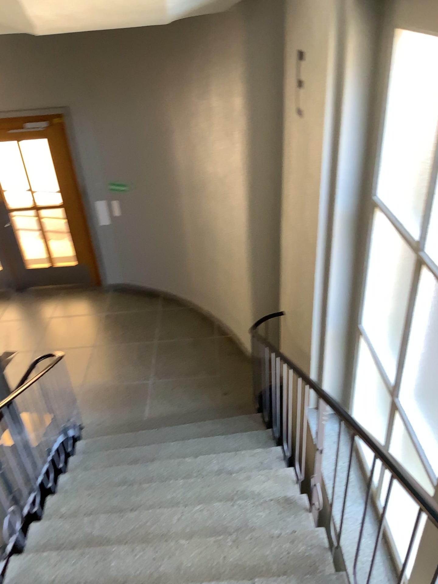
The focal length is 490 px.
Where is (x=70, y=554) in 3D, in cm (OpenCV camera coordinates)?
(-77, 140, 254)

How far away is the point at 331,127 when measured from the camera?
2.58 m

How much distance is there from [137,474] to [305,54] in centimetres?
308

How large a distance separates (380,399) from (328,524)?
0.77m

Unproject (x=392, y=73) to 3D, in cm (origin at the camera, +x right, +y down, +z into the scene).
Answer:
(83, -102, 233)

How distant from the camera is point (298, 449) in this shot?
307cm

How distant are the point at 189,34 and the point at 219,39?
1.33 ft

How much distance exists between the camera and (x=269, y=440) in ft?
12.2

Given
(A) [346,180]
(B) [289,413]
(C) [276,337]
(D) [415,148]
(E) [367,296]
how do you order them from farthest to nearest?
(C) [276,337], (B) [289,413], (E) [367,296], (A) [346,180], (D) [415,148]

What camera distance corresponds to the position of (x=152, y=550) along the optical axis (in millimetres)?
2506

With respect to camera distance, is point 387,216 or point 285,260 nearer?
point 387,216

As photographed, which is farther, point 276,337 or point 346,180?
point 276,337

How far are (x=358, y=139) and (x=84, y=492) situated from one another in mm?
2757

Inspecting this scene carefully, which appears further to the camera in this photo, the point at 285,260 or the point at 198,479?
the point at 285,260

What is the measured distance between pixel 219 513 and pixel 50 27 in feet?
9.92

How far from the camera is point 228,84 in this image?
13.9ft

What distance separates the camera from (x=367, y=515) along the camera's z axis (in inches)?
114

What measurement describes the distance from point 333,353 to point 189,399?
2.02 m

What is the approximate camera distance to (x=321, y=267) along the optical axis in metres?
3.05

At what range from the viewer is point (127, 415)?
15.0ft

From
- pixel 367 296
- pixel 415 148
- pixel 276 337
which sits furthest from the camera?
pixel 276 337

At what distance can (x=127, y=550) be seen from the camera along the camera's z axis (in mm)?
2527

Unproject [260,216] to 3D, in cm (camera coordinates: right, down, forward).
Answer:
(39, -64, 452)
